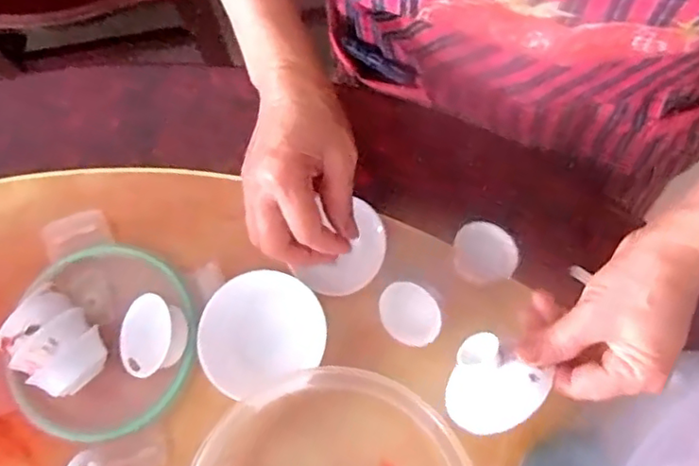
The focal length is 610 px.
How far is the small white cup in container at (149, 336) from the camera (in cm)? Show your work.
Edges: (148, 292), (148, 377)
Real size: about 6.1 cm
Apparent size = 377 - 292 = 85 px
Distance = focal length * real size / apparent size = 610 * 6.1 / 85 = 43.8 cm
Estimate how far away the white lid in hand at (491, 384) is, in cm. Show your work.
Edges: (458, 350), (540, 407)
Real size: about 6.0 cm
Apparent size = sqrt((540 - 458)^2 + (407 - 350)^2) = 100 px
Distance = focal length * real size / apparent size = 610 * 6.0 / 100 = 36.6 cm
